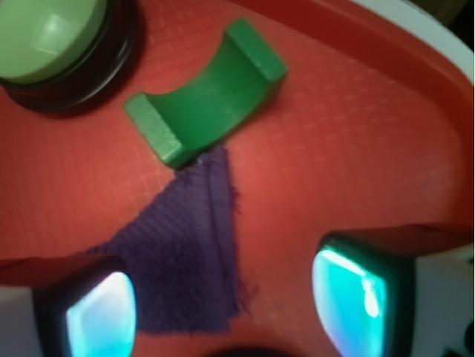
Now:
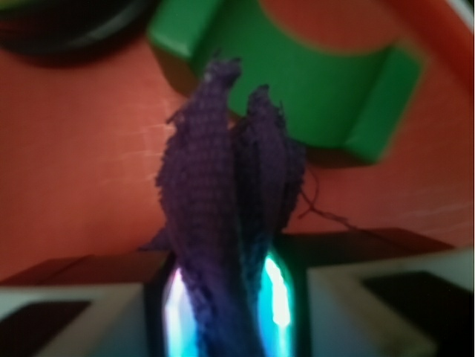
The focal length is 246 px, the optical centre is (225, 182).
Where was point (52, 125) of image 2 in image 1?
[65, 154]
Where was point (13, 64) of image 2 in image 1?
[30, 116]
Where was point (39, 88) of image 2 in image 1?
[52, 129]
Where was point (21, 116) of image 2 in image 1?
[42, 151]
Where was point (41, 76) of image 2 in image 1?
[52, 121]
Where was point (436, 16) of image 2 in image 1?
[326, 13]
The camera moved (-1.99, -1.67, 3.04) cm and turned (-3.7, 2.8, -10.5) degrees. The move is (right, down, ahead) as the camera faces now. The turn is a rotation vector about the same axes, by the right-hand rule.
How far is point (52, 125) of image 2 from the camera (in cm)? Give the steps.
Match in image 1: (65, 154)
Lens distortion: too large to triangulate
Estimated depth: about 8.8 cm
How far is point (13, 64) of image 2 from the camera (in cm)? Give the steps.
Match in image 1: (30, 116)
Lens distortion: too large to triangulate
Estimated depth: about 8.7 cm
